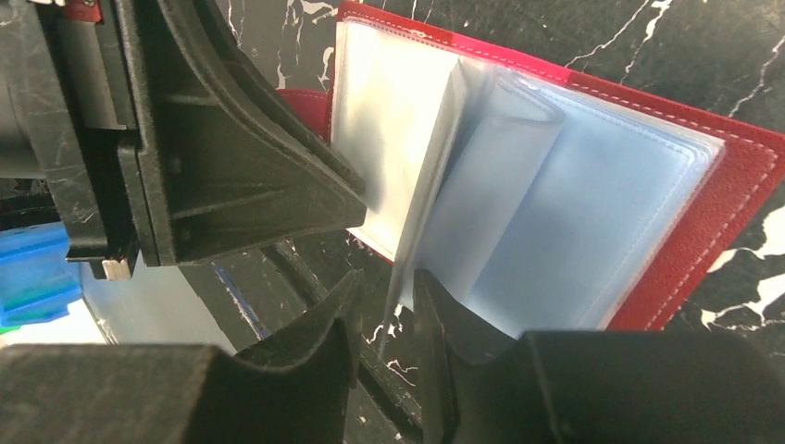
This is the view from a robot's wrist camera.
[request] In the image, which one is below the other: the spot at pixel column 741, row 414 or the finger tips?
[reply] the spot at pixel column 741, row 414
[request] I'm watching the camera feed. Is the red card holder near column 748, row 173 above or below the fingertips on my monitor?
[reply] above
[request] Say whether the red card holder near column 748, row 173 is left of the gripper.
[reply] no
